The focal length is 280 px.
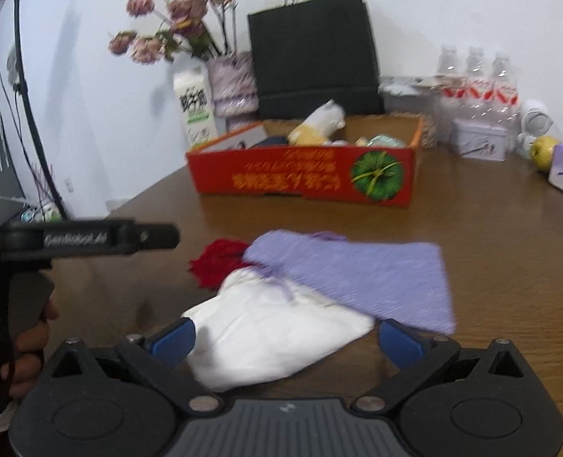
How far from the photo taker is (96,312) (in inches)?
8.98

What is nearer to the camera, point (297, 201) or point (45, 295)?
point (45, 295)

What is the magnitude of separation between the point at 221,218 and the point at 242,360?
0.234 meters

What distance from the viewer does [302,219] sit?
31.1cm

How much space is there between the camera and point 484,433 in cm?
3.4

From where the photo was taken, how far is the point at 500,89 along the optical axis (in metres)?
0.393

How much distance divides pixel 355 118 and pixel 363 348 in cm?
43.1

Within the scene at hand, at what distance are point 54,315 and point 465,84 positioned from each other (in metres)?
0.690

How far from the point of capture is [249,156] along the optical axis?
35.7 cm

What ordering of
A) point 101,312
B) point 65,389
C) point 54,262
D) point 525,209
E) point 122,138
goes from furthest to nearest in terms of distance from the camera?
point 122,138 → point 54,262 → point 525,209 → point 101,312 → point 65,389

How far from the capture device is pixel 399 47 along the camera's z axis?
485 millimetres

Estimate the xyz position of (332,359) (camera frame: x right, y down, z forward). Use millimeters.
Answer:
(30, 76, 151)

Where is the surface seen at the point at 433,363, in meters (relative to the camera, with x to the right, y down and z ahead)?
(0.044, 0.038, 0.066)

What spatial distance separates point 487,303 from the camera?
6.22 inches

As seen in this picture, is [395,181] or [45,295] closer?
[45,295]

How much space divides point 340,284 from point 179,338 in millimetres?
120

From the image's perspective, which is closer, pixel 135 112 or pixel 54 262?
pixel 54 262

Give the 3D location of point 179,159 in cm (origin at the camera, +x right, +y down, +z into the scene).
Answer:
(-33.6, -23.4, 88.5)

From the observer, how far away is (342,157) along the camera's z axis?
299 millimetres

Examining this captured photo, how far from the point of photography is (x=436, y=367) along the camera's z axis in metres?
0.064

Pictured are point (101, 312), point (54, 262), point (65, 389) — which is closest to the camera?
point (65, 389)

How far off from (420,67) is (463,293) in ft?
1.760

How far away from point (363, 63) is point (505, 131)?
0.288 meters
